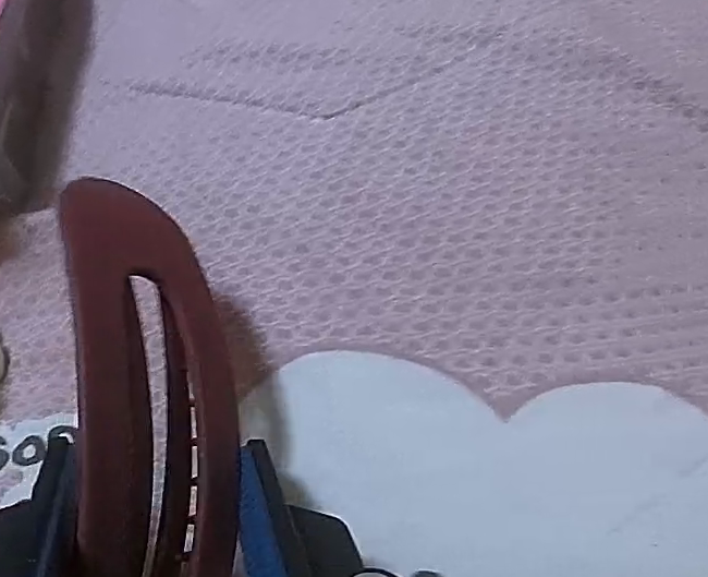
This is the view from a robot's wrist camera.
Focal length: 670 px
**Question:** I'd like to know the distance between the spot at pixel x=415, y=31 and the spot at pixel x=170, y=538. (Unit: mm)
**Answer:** 165mm

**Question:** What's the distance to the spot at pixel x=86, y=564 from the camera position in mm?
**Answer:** 89mm

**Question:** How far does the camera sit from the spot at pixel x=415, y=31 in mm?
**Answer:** 203mm

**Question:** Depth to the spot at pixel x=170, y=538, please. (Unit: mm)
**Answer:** 107mm

